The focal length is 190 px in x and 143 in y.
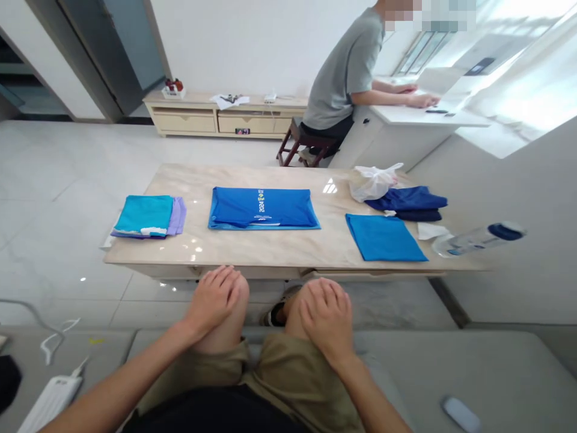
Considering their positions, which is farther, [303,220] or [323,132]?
[323,132]

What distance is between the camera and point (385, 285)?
1.166m

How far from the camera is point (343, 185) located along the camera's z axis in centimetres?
101.5

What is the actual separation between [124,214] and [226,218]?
0.357m

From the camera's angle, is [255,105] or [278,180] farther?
[255,105]

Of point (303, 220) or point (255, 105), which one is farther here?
point (255, 105)

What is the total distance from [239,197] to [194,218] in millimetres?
229

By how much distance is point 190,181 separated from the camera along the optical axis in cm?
80.8

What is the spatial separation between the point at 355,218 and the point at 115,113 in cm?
300.6

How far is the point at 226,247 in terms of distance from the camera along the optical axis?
2.060ft

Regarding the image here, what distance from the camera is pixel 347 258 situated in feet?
2.315

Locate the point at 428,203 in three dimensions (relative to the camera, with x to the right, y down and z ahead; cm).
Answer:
(56.6, -7.0, 93.1)

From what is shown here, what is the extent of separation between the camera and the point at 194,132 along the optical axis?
1.807 metres

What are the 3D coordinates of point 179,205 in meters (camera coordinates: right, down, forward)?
(-0.442, -0.061, 0.685)

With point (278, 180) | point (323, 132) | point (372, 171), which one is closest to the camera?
point (372, 171)

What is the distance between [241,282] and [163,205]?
19.53 inches

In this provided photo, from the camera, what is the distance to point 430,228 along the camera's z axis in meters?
0.899

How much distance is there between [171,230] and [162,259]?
13.5 centimetres

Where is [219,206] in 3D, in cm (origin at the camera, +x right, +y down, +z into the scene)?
(-28.9, -5.3, 73.9)

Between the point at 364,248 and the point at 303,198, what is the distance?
35.4cm

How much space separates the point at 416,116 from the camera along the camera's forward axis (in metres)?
1.041

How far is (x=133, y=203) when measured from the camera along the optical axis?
0.583 metres

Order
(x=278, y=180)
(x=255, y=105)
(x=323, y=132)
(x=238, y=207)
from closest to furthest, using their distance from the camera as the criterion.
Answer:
(x=238, y=207) < (x=278, y=180) < (x=323, y=132) < (x=255, y=105)
